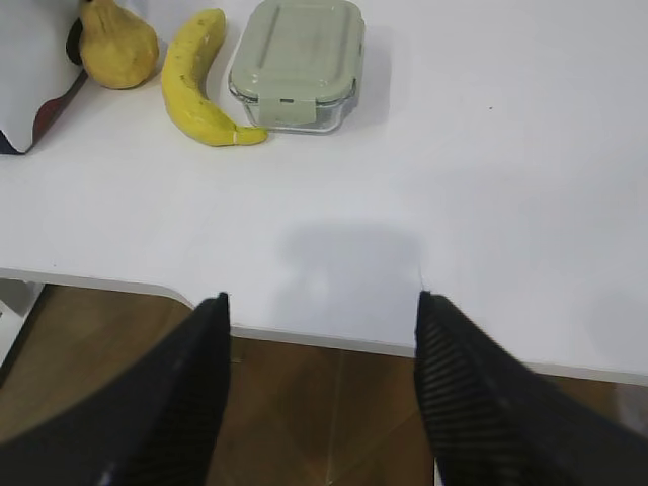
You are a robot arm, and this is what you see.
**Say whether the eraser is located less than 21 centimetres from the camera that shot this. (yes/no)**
I'd need a view that shows the eraser, and this one doesn't.

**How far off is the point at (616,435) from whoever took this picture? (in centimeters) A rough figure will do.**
Somewhere near 7 centimetres.

